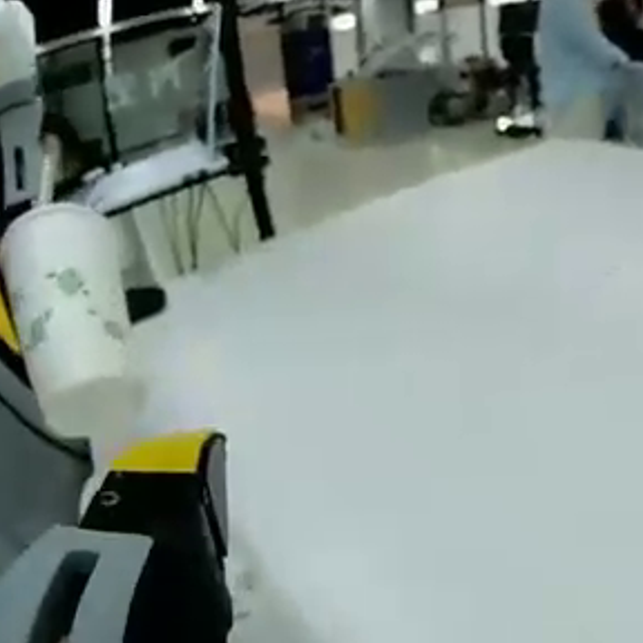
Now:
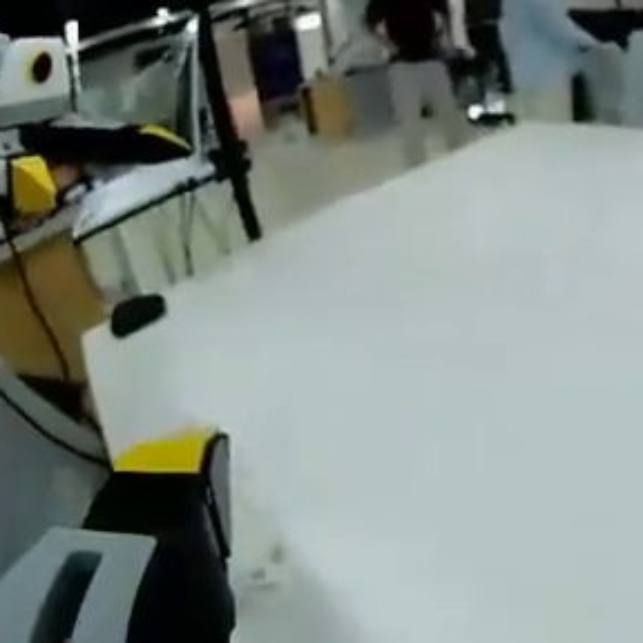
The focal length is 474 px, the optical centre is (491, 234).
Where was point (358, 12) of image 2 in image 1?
[393, 15]
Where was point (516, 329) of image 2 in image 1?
[527, 357]
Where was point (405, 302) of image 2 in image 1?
[412, 318]
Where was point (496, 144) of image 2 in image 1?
[522, 157]
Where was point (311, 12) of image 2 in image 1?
[346, 12]
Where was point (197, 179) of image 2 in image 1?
[209, 172]
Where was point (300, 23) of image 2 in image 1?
[334, 22]
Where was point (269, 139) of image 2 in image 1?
[295, 136]
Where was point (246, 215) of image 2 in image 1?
[260, 212]
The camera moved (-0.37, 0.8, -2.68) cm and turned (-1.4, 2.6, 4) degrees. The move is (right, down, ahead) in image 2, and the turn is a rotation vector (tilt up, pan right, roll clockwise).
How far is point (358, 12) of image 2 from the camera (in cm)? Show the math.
Same point in image 1: (393, 15)
Lens distortion: too large to triangulate
Depth ≈ 537.2 cm
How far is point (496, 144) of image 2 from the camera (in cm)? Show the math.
Same point in image 1: (522, 157)
Lens distortion: small
Without the rotation = (522, 157) rotated by (1.4, -2.6, -4) degrees = (495, 144)
Shift in x = 495 - 496 = -1 px, too small to triangulate
Depth ≈ 112.8 cm
